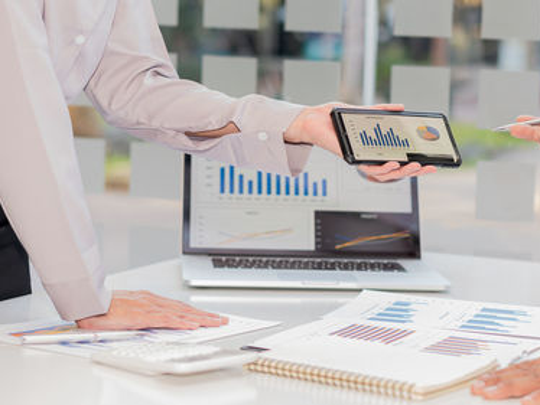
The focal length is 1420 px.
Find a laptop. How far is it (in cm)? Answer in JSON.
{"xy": [301, 229], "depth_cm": 193.4}
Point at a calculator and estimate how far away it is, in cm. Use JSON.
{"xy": [172, 358], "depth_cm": 137.8}
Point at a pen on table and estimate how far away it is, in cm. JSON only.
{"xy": [80, 337], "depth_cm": 148.6}
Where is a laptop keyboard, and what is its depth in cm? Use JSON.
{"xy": [308, 264], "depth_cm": 189.1}
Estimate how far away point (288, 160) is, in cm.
173.9
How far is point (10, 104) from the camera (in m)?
1.487
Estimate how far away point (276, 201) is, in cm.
194.6
